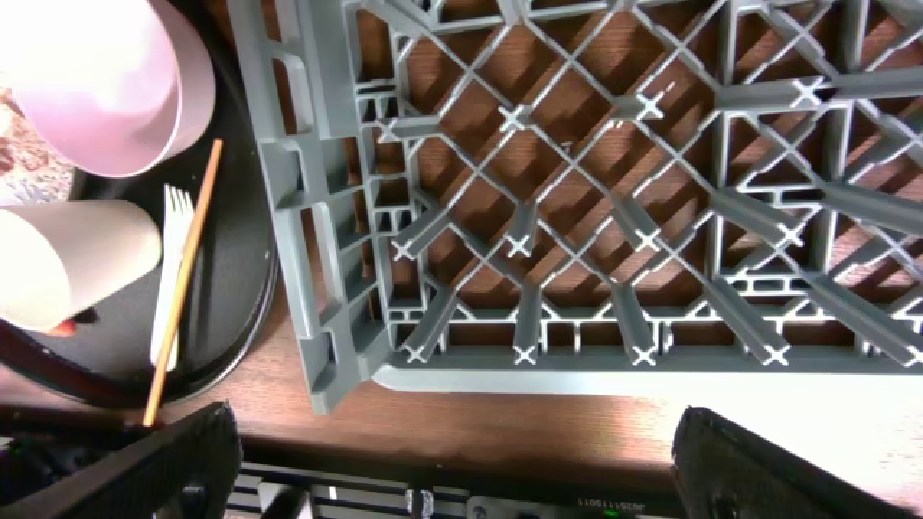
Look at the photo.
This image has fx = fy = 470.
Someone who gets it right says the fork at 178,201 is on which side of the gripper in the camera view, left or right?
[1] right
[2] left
[2]
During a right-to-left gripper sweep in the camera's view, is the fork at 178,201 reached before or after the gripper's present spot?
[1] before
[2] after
[2]
